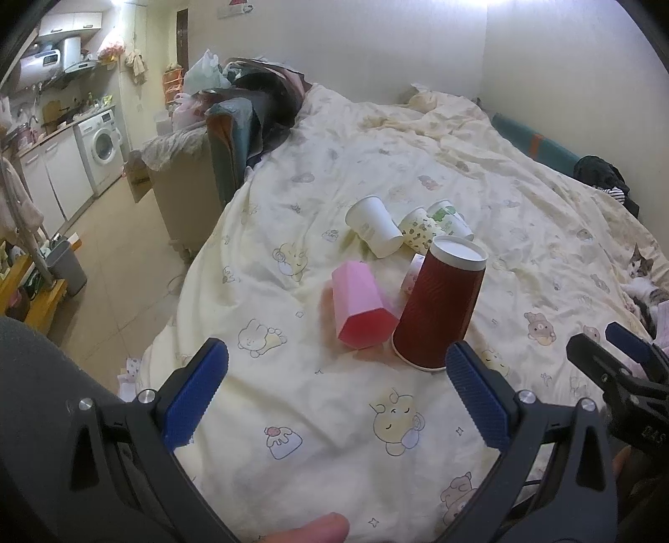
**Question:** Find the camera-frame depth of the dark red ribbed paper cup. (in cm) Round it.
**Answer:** The depth is 23cm.

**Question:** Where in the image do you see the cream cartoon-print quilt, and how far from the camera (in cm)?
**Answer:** (334, 438), 18cm

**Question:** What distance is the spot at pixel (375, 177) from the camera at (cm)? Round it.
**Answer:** I'd say 61cm.

